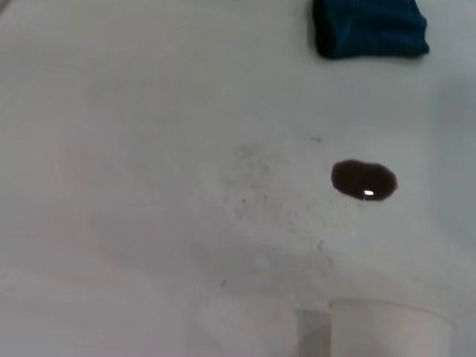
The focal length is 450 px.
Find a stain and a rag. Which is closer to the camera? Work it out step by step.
Stain: at (364, 181), depth ≈ 36.8 cm
Rag: at (370, 28), depth ≈ 43.6 cm
Comparison: 36.8 < 43.6
Closer: stain
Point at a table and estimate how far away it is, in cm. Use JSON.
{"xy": [149, 149], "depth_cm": 37.1}
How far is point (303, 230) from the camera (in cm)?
34.2
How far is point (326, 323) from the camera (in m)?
0.307
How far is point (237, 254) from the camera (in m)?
0.328
